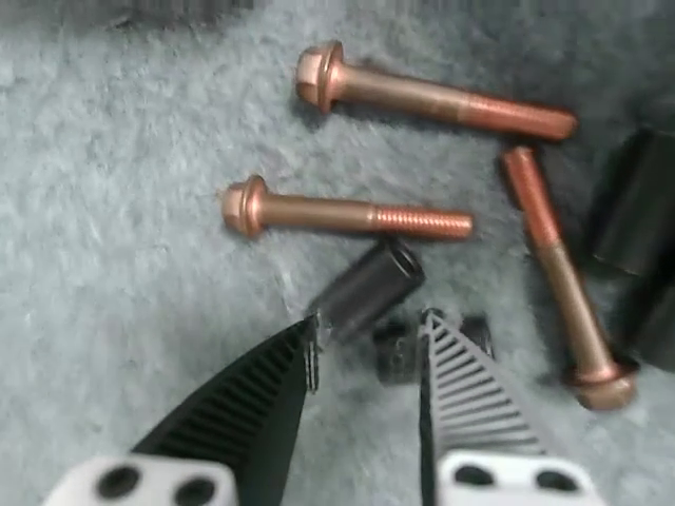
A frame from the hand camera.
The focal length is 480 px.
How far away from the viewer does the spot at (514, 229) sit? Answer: 13.6 centimetres
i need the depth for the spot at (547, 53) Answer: 12.4 centimetres
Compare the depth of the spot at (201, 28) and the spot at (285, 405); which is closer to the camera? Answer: the spot at (285, 405)
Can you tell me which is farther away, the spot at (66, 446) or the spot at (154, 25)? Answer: the spot at (66, 446)
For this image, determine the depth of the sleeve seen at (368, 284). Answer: 14.0 centimetres
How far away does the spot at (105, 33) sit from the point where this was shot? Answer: 16.0 centimetres
